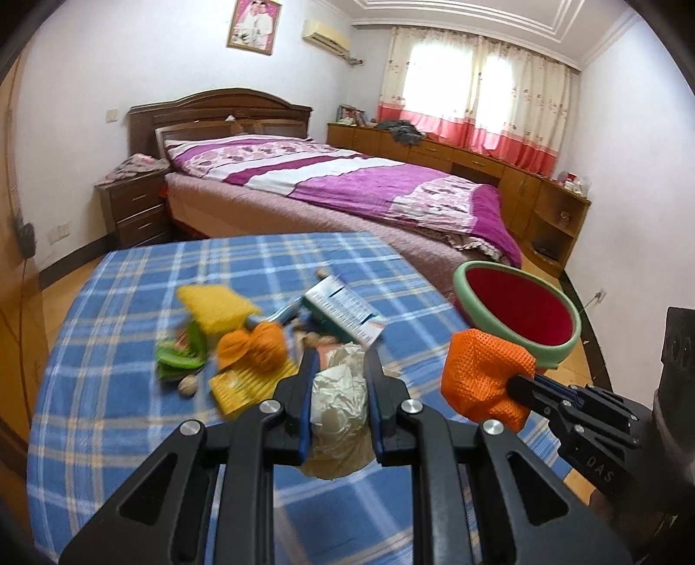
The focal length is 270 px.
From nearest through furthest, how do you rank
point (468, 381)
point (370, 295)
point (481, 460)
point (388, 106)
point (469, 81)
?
point (481, 460)
point (468, 381)
point (370, 295)
point (469, 81)
point (388, 106)

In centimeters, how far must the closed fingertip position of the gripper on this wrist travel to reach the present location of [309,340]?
13.5

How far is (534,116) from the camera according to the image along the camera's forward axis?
2085 millimetres

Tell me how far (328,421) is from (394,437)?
2.5 centimetres

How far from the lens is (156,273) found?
339 millimetres

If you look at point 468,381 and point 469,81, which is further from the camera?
point 469,81

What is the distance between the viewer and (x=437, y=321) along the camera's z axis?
343 millimetres

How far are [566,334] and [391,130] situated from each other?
3.166 metres

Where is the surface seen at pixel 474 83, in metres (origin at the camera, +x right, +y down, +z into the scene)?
(1.575, -2.476, 2.248)

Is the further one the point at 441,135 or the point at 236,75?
the point at 441,135

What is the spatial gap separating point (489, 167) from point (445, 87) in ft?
3.994

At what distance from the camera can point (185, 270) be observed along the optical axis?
360mm

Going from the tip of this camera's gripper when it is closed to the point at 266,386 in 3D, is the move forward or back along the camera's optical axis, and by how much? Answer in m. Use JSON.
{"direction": "forward", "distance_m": 0.076}

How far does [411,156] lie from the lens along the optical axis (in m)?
2.855

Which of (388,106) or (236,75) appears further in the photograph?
(388,106)

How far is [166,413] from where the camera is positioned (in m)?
0.177

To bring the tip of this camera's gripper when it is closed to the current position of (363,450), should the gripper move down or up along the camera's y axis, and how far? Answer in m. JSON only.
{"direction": "down", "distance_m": 0.030}

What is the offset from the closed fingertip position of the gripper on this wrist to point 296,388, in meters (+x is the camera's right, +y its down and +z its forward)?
(-0.016, 0.000, -0.045)

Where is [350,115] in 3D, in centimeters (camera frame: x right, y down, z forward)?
(8.6, -236.7, 314.2)

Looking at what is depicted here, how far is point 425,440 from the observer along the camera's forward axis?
6.2 cm

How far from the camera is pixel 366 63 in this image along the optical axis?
9.141 ft

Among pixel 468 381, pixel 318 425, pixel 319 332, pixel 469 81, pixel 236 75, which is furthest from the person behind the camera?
pixel 469 81

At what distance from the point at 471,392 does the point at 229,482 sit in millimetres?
161

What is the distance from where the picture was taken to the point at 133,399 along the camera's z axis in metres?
0.176

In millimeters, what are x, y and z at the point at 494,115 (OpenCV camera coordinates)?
(1820, -2087, 2360)

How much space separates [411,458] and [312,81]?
350.8cm

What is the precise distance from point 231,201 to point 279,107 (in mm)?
1845
